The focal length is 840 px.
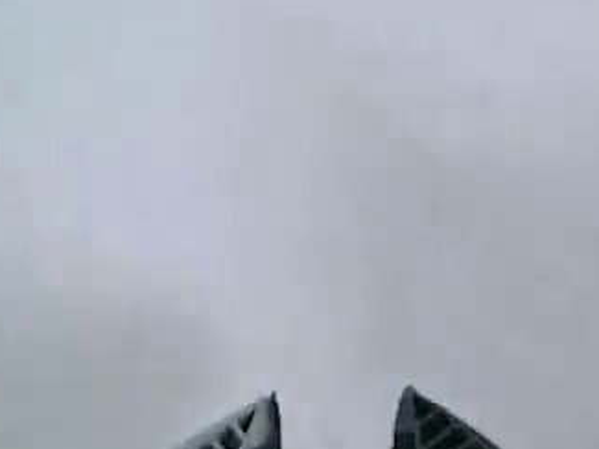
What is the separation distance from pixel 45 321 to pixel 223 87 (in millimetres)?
71

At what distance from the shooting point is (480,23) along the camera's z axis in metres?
0.225

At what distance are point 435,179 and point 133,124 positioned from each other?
76mm

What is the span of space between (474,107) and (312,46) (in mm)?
45

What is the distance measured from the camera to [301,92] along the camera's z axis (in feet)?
0.697

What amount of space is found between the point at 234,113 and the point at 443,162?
5.4cm

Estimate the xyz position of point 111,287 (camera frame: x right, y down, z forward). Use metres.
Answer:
(-0.043, 0.015, 0.193)

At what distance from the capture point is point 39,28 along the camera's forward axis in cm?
21.3

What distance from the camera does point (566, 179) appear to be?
0.215m

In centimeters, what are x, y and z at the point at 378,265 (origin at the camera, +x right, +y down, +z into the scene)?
(1.9, 1.0, 20.1)

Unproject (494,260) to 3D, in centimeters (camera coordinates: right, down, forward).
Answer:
(4.8, 0.9, 20.6)

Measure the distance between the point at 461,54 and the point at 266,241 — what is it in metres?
0.074

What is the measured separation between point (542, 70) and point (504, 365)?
80 millimetres

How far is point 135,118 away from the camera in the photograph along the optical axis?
207 millimetres

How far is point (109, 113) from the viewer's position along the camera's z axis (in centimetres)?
20.7

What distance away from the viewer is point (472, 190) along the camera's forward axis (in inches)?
8.30

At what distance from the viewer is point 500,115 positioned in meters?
0.218

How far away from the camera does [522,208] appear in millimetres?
211
